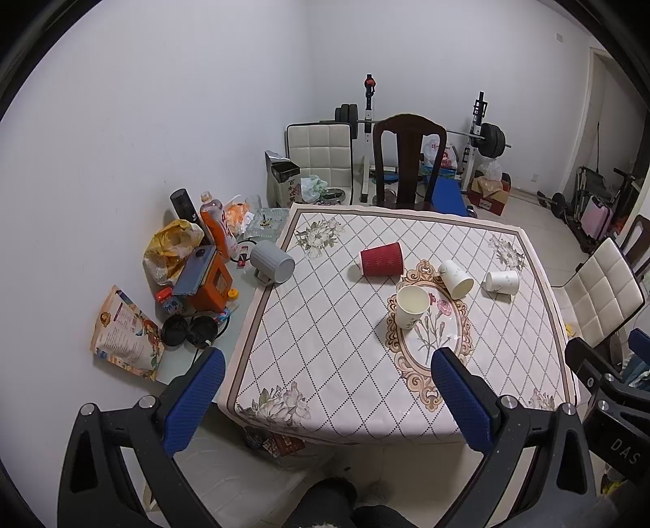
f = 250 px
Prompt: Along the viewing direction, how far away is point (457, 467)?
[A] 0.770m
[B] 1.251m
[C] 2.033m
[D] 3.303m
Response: A

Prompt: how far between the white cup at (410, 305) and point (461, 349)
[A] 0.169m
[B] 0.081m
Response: A

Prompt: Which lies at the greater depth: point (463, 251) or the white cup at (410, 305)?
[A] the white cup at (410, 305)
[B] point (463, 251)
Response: B

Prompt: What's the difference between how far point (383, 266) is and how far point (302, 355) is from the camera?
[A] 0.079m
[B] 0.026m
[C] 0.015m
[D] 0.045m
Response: A

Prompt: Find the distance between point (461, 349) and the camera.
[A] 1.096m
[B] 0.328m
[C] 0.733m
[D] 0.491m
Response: D

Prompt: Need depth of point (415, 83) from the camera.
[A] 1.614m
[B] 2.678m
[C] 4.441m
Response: A

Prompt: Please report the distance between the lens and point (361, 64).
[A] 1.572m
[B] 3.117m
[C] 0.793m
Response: A

